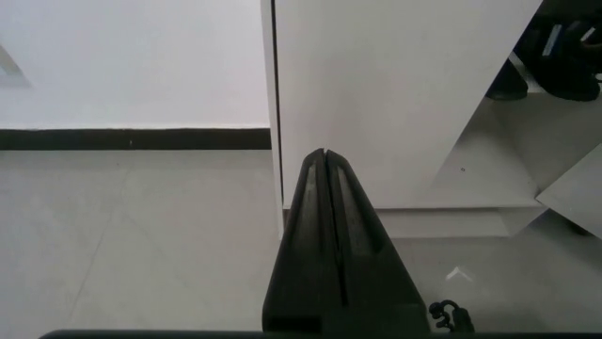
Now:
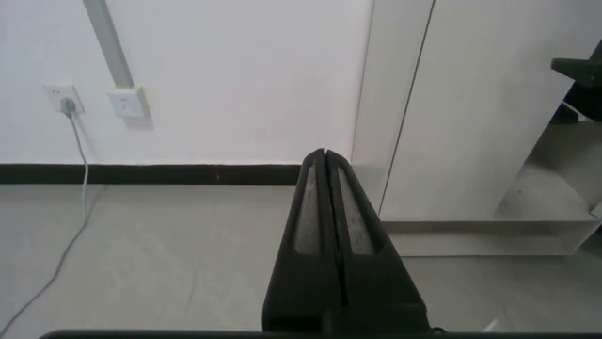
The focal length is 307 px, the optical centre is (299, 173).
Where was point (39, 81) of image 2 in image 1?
out of view
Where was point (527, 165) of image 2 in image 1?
[478, 135]
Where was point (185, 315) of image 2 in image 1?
[66, 306]
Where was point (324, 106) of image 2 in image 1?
[231, 61]
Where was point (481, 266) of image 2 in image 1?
[409, 249]
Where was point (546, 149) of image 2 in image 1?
[504, 115]
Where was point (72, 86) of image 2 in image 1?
out of view
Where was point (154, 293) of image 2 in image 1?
[36, 280]
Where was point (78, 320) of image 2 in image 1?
out of view
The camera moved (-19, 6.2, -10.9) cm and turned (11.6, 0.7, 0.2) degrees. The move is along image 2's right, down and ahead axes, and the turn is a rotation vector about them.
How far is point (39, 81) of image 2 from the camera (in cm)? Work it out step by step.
Same point in image 1: out of view, so can't triangulate
Estimated depth: about 63.2 cm
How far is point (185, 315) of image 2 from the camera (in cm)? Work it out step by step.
Same point in image 1: (66, 306)
Lens distortion: small
With the camera's turn undone = (66, 306) rotated by (-11.6, -0.7, -0.2) degrees = (32, 391)
Disparity in x = 32 - 185 = -153 px
Pixels from centre = 32 - 299 = -267 px
Depth = (focal length * move right - pixels from centre * move ahead) / disparity = (307 * (-19) - (-267) * (-10.9)) / (-153) = (-5833 - 2910.3) / (-153) = -8743.3 / (-153) = 57.1 cm
